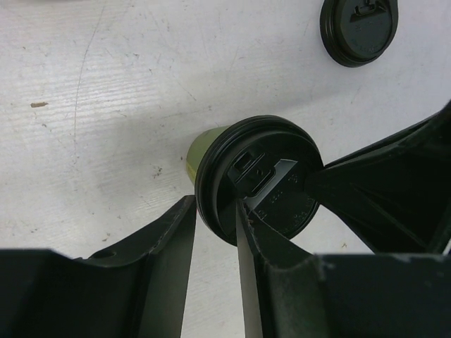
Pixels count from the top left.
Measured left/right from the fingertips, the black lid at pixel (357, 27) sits 142 millimeters to the right.
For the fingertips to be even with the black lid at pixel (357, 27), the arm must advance 221 millimeters.
